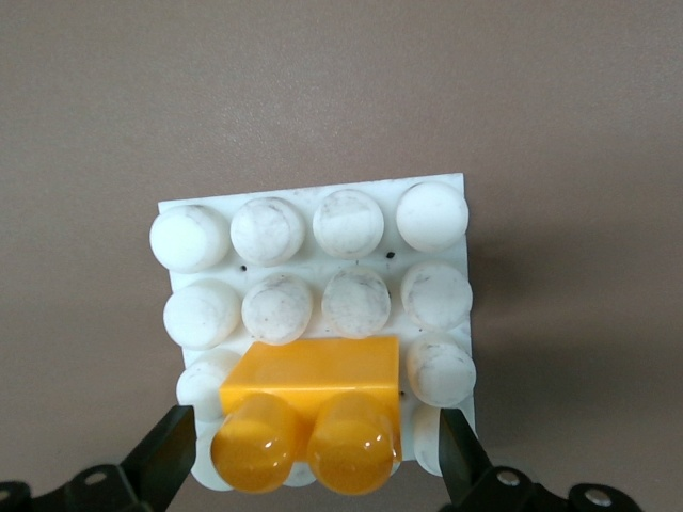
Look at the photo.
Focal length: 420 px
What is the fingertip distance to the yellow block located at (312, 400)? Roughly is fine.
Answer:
1 inch.
